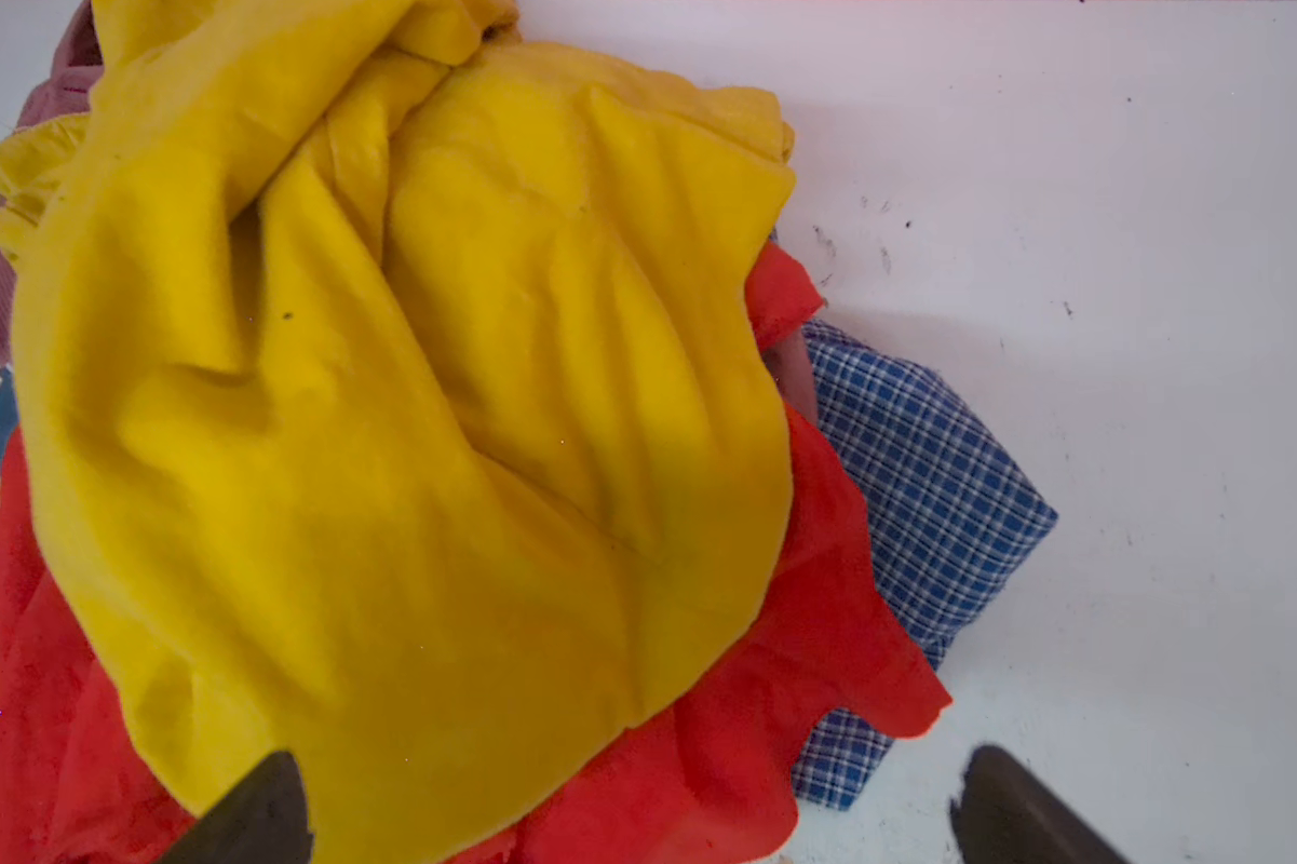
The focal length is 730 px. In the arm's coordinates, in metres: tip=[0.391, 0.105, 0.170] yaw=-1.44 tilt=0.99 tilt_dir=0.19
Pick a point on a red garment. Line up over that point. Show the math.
Red garment: at (680, 801)
Spot straight below the gripper: (654, 802)
Gap right in the picture ≈ 0.007 m
Gap up in the picture ≈ 0.000 m
Picture right, in the arm's axes = (cos(yaw), sin(yaw)) = (cos(-1.44), sin(-1.44)) = (0.130, -0.991)
Picture up, in the arm's axes = (-sin(yaw), cos(yaw)) = (0.991, 0.130)
Move = gap right · picture right + gap up · picture up = 0.007 · (0.130, -0.991) + 0.000 · (0.991, 0.130) = (0.001, -0.007) m
Goal = tip + move = (0.391, 0.105) + (0.001, -0.007) = (0.392, 0.098) m
Length of the move = √(0.001² + (-0.007)²) = 0.007 m
Already lined up (within 0.02 m)? 0.007 < 0.02, so yes
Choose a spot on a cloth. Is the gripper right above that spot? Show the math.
Cloth: at (378, 244)
Spot straight below the gripper: (654, 802)
Gap right in the picture ≈ -0.053 m
Gap up in the picture ≈ 0.100 m
Picture right, in the arm's axes = (cos(yaw), sin(yaw)) = (cos(-1.44), sin(-1.44)) = (0.130, -0.991)
Picture up, in the arm's axes = (-sin(yaw), cos(yaw)) = (0.991, 0.130)
Move = gap right · picture right + gap up · picture up = -0.053 · (0.130, -0.991) + 0.100 · (0.991, 0.130) = (0.092, 0.066) m
Goal = tip + move = (0.391, 0.105) + (0.092, 0.066) = (0.483, 0.171) m
Length of the move = √(0.092² + 0.066²) = 0.113 m
Lined up (within 0.02 m)? 0.113 ≥ 0.02, so no
